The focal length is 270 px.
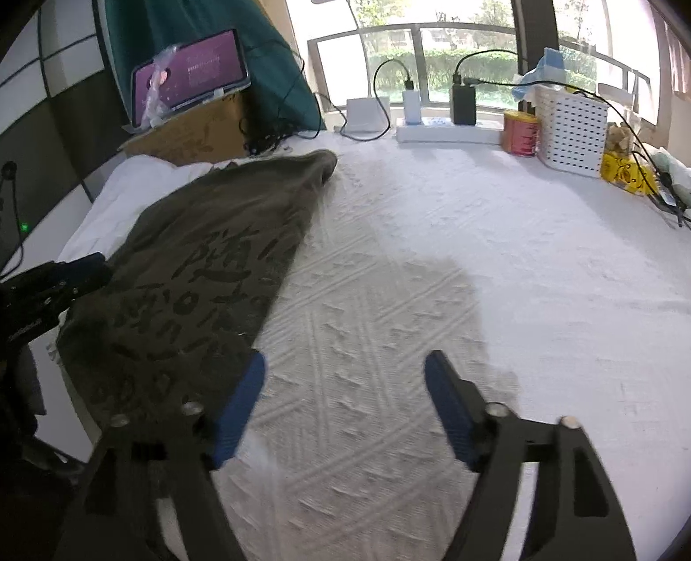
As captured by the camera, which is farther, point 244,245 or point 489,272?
point 244,245

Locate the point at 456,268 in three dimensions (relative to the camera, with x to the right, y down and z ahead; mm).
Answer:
(79, -9, 182)

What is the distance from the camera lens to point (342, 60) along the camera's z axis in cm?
148.2

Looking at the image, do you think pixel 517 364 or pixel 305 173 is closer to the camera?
pixel 517 364

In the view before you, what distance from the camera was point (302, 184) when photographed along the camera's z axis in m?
0.26

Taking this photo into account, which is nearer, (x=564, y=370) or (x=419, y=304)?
(x=564, y=370)

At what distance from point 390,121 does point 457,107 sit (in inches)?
4.88

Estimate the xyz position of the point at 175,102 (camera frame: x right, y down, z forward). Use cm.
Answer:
(-31.4, -33.1, 35.0)

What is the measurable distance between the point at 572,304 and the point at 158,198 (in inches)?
19.87

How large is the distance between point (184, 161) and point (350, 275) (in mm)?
450

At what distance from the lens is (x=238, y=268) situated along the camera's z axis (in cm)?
20.6

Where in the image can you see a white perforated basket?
[570, 128]

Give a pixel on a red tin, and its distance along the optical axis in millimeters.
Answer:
(519, 133), 283 millimeters

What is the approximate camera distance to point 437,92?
1458 millimetres

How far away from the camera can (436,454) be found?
0.10m

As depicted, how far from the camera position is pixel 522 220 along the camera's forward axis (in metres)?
0.21

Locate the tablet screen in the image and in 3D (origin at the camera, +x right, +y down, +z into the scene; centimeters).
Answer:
(192, 75), at (-29.0, -39.2, 34.8)

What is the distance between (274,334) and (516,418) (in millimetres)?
146

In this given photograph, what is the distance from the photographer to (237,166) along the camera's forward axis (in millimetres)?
335

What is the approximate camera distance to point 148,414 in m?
0.12
